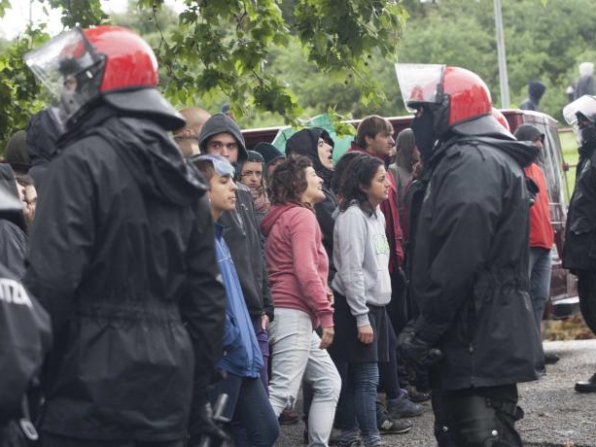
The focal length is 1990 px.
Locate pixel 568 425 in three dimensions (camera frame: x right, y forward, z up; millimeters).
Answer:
(1851, 13622, -1382)

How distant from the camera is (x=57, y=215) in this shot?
595 centimetres

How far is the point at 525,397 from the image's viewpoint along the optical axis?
15604mm

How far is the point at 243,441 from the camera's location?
29.7 ft

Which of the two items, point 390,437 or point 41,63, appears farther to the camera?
point 390,437

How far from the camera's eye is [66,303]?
19.5 ft

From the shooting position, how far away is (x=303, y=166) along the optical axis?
11452 millimetres

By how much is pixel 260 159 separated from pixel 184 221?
20.7 feet

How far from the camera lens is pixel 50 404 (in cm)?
607

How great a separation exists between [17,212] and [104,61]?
1.14 m

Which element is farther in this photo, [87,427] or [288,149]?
[288,149]

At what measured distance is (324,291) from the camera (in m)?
11.2

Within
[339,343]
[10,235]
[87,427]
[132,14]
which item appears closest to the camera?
[87,427]

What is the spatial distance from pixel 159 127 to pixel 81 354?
0.87 meters

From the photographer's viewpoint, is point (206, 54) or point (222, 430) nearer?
point (222, 430)

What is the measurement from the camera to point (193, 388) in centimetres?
683

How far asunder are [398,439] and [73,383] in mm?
7386

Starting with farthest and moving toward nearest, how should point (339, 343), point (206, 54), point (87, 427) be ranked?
point (206, 54) → point (339, 343) → point (87, 427)

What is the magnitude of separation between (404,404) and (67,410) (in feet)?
27.2

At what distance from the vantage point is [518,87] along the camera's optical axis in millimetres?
52422

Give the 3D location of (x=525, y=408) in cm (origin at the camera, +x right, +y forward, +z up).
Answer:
(170, 1488, -139)

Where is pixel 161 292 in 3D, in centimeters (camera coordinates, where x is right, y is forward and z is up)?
(-43, 627, -22)

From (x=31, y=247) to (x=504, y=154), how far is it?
3.07m
